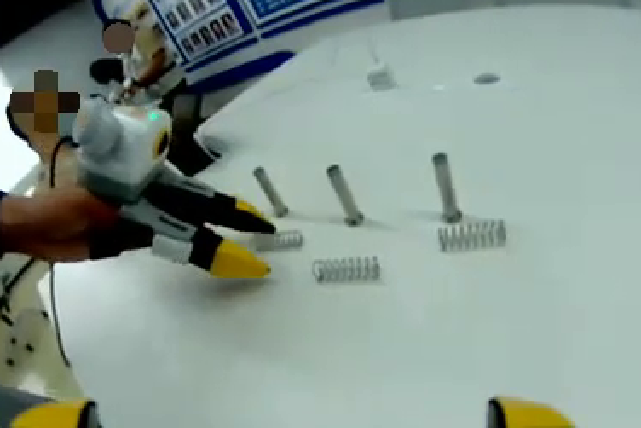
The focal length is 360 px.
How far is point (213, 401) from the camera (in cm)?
23.6
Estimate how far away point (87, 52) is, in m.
3.507
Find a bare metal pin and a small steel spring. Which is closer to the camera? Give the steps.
Bare metal pin: at (353, 215), depth ~ 31.1 cm
Small steel spring: at (343, 270), depth ~ 27.2 cm
Depths: 27.2 < 31.1
Closer: small steel spring
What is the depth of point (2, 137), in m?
2.900
